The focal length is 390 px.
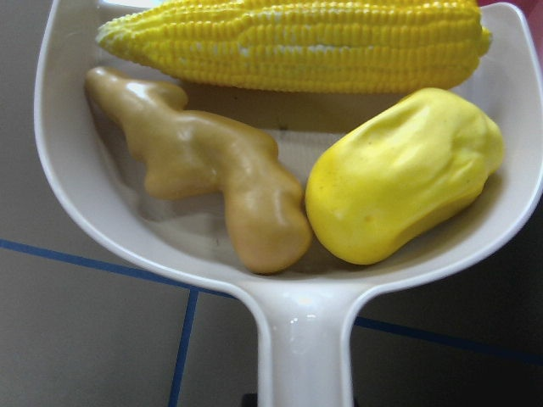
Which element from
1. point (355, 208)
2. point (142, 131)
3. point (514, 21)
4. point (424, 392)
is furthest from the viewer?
point (424, 392)

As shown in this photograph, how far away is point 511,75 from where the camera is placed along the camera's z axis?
0.19 meters

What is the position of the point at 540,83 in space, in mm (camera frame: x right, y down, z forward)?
(123, -56, 180)

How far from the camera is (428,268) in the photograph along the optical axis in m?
0.14

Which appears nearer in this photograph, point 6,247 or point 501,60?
point 501,60

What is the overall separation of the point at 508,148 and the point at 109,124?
0.19 m

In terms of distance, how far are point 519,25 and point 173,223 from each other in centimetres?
19.6

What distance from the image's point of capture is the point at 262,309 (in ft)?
0.41

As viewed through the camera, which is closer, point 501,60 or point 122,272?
point 501,60

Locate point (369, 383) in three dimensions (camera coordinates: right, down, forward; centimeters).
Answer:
(10.5, 19.2, 42.6)

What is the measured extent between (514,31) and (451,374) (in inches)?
13.71

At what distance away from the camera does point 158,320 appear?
45.2cm

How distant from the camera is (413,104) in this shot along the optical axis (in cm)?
16.0

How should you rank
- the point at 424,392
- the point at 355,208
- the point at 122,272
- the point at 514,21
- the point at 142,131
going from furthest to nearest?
the point at 122,272, the point at 424,392, the point at 514,21, the point at 142,131, the point at 355,208

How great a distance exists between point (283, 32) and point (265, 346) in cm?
12.3

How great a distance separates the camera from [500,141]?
0.535 ft

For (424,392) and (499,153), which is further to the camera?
(424,392)

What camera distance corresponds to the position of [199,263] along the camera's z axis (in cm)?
16.3

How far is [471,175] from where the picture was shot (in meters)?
0.15

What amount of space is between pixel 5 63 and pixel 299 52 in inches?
18.28

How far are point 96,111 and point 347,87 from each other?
0.12m

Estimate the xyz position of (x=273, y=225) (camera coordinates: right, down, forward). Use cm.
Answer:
(0.1, 0.8, 15.8)

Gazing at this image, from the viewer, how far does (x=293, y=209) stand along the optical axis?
162 mm
